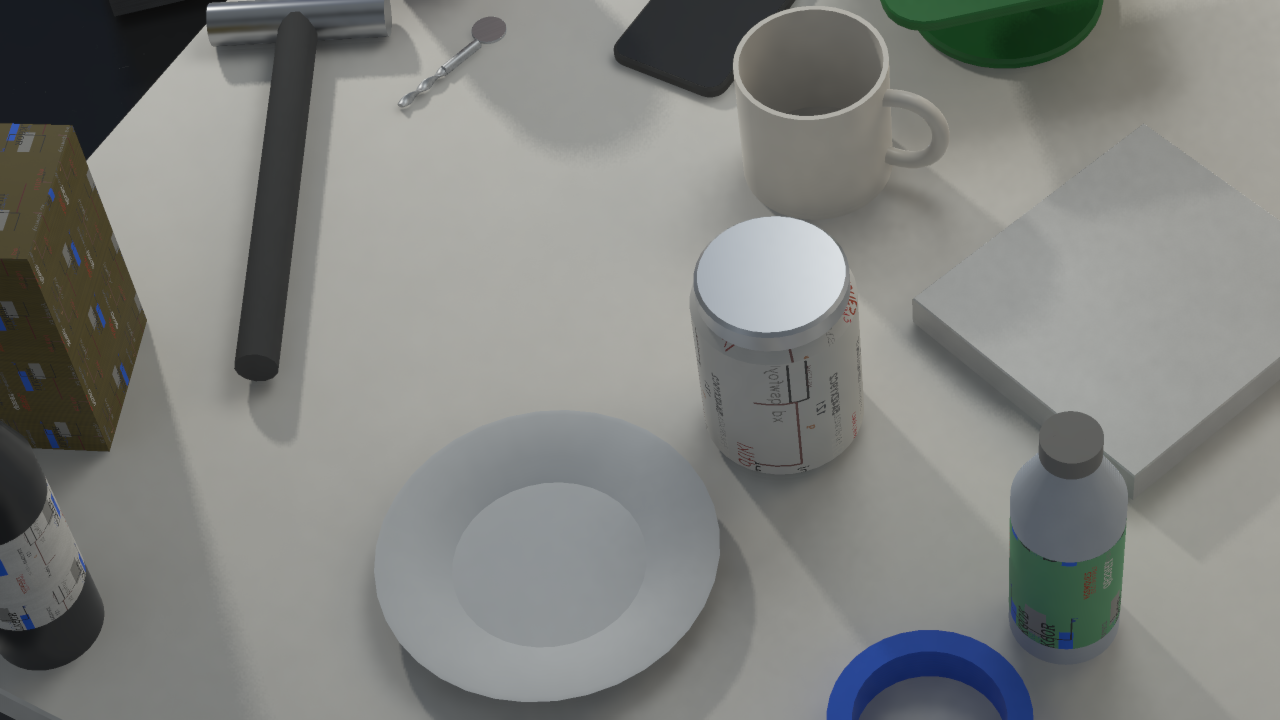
> Not the pixel distance, the real one: how far is the coin near 489,30 from the box near 61,296?
0.37 m.
> Which one's further back, the box near 61,296 or the coin near 489,30?
The coin.
> I want to know how far the hammer near 282,146 is from the camera.
1.65 m.
